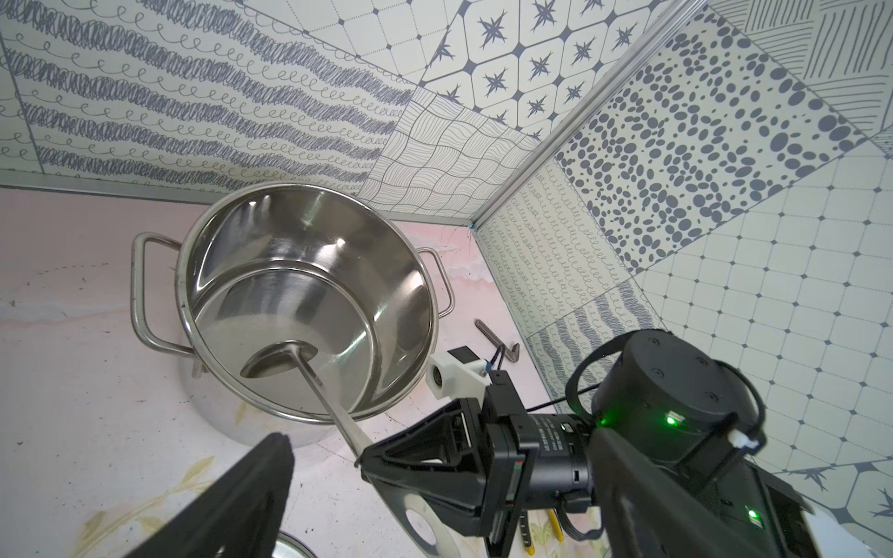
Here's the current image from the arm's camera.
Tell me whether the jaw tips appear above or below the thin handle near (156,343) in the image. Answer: Below
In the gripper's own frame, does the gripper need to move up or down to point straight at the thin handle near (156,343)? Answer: Down
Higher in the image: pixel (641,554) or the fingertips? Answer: The fingertips
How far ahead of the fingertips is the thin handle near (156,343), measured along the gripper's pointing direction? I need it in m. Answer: 0.113 m
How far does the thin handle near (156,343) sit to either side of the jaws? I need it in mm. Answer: Left: 200 mm
